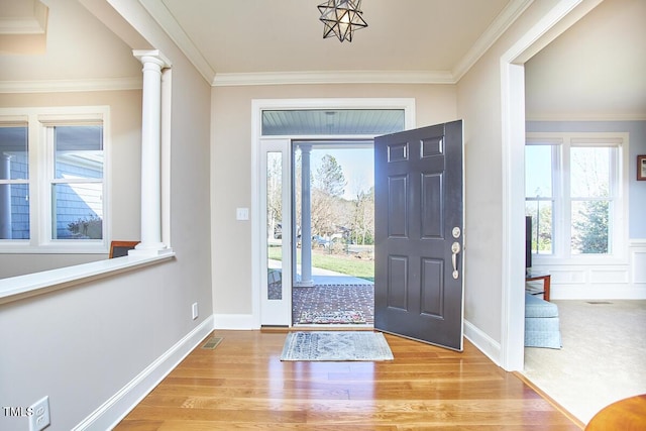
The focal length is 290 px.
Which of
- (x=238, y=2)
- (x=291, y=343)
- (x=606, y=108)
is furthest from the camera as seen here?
(x=606, y=108)

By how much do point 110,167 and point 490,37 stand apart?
3.77 m

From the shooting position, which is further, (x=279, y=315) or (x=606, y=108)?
(x=606, y=108)

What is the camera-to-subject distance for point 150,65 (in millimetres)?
2123

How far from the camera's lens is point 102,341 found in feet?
5.15

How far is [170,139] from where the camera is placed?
7.43 feet

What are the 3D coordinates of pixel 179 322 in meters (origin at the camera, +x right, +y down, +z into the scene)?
(-1.17, 0.87, 2.35)

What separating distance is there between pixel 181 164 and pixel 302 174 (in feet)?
9.27

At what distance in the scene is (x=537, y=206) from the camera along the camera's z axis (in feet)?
14.0

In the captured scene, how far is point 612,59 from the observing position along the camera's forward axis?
2.67 m

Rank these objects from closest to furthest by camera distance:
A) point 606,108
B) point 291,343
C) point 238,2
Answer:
point 238,2, point 291,343, point 606,108

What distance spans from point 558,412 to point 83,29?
4288 mm

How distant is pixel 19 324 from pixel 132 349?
2.49 feet

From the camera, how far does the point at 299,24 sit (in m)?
2.23

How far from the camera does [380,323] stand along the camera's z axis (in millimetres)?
2977

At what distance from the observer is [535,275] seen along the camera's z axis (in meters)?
4.08

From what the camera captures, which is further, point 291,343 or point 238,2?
point 291,343

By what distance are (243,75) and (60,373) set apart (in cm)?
278

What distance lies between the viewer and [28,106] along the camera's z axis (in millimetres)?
3121

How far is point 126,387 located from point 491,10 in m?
3.49

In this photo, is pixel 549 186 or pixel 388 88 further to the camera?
pixel 549 186

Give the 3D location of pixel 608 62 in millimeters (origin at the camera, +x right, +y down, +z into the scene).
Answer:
(2688, -1446, 2725)

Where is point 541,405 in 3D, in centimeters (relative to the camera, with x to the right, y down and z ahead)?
(134, 116, 177)
